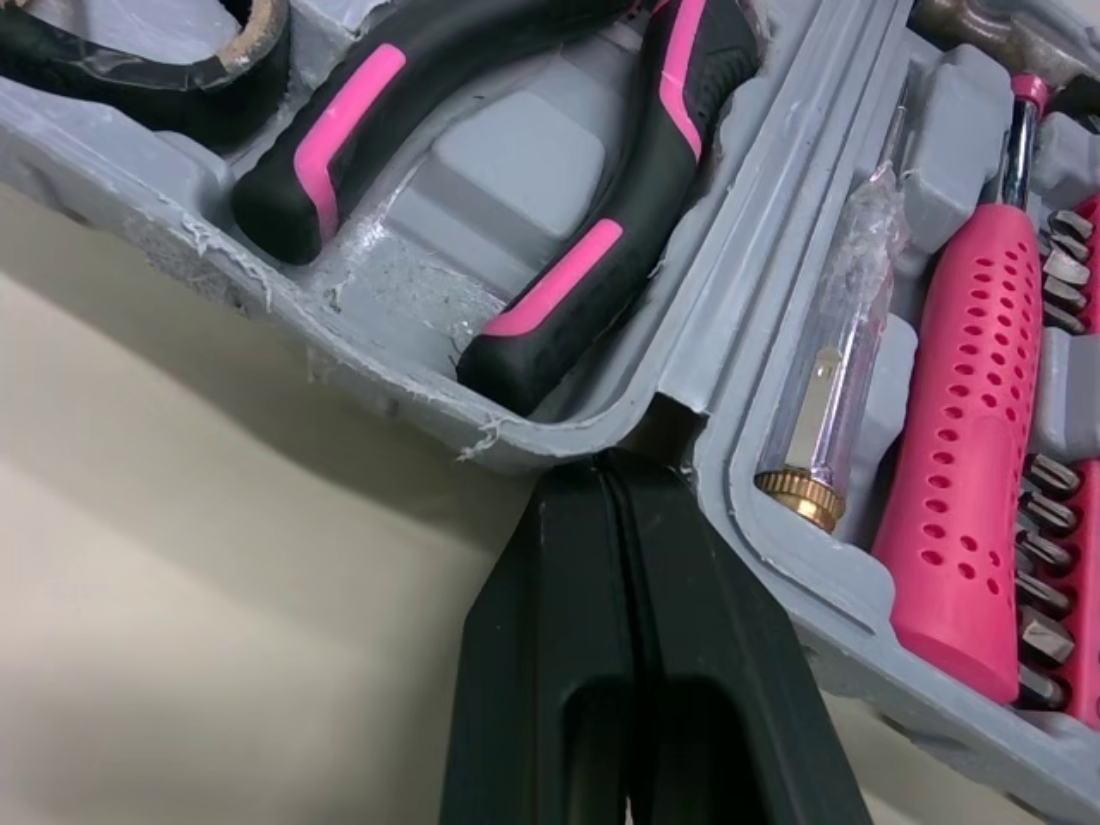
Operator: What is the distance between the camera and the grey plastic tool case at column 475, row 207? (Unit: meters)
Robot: 0.102m
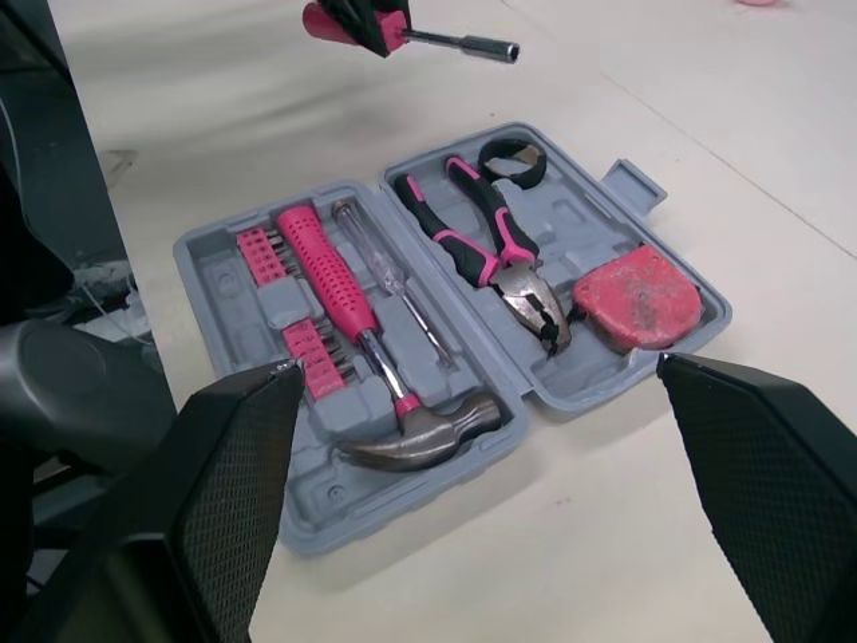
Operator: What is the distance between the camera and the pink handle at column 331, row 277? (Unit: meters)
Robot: 0.286m
